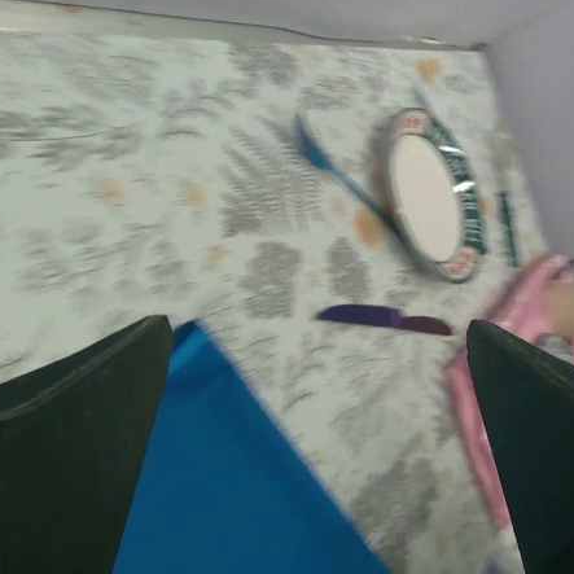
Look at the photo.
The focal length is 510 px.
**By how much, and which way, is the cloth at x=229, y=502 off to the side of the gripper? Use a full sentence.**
The side offset from the fingertips to the cloth at x=229, y=502 works out to 0.053 metres left.

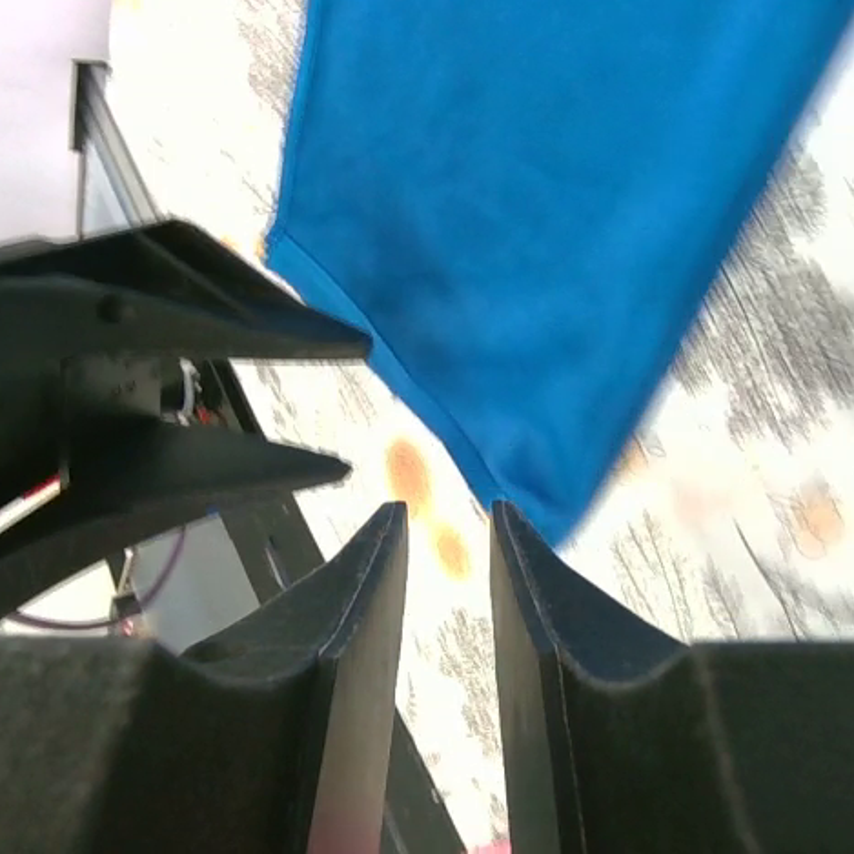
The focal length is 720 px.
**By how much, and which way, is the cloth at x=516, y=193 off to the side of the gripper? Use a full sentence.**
The side offset from the fingertips to the cloth at x=516, y=193 works out to 0.022 metres right.

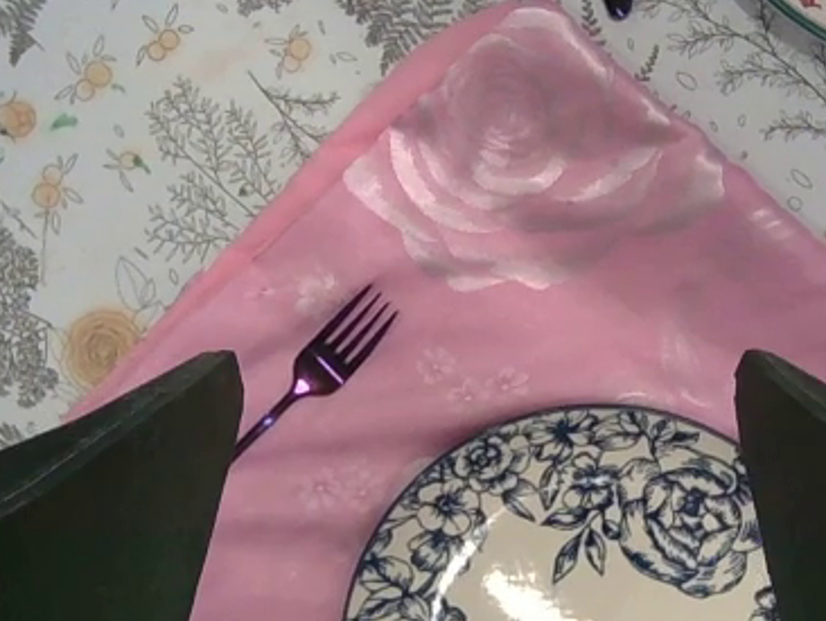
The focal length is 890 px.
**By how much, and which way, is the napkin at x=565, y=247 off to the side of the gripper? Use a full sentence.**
The side offset from the fingertips to the napkin at x=565, y=247 works out to 0.032 metres right.

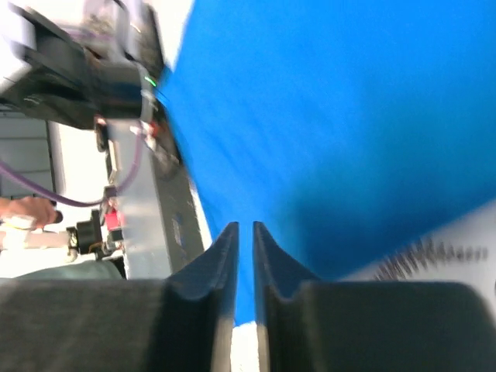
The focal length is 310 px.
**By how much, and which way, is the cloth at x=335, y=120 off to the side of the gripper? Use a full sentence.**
The side offset from the fingertips to the cloth at x=335, y=120 works out to 0.038 metres right.

